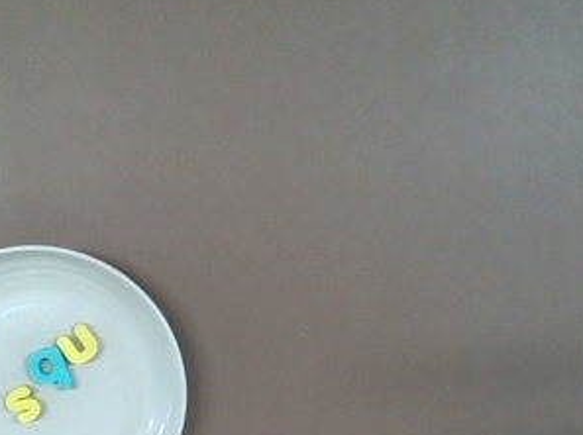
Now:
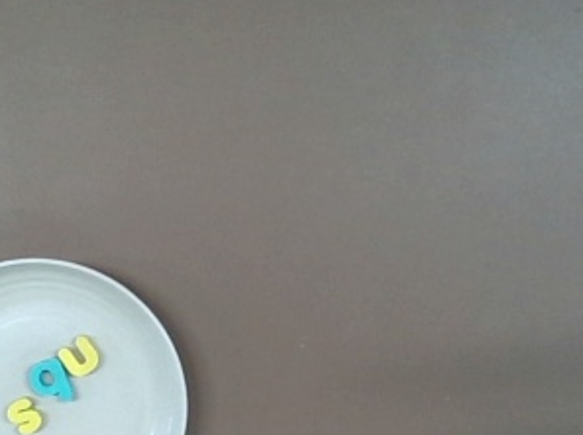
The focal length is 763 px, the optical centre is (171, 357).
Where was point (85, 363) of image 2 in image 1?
[84, 351]
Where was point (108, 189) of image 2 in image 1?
[107, 175]
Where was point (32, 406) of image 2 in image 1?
[31, 394]
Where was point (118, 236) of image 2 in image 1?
[117, 223]
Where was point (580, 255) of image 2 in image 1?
[581, 242]
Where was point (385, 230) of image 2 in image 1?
[385, 216]
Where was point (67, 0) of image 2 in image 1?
out of view
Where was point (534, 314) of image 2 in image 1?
[535, 301]
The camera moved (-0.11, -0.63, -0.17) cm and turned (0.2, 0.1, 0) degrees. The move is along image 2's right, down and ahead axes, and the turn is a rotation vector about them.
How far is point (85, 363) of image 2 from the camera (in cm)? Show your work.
In image 1: (84, 351)
Lens distortion: small
Without the rotation = (84, 351) rotated by (-0.2, -0.1, 0) degrees = (83, 354)
Disparity in y = 354 - 363 = -9 px, too small to triangulate
Depth ≈ 51.7 cm
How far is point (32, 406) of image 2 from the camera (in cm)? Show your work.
In image 1: (31, 394)
Lens distortion: small
Without the rotation = (31, 394) rotated by (-0.2, -0.1, 0) degrees = (30, 397)
Disparity in y = 397 - 406 = -9 px, too small to triangulate
Depth ≈ 52.6 cm
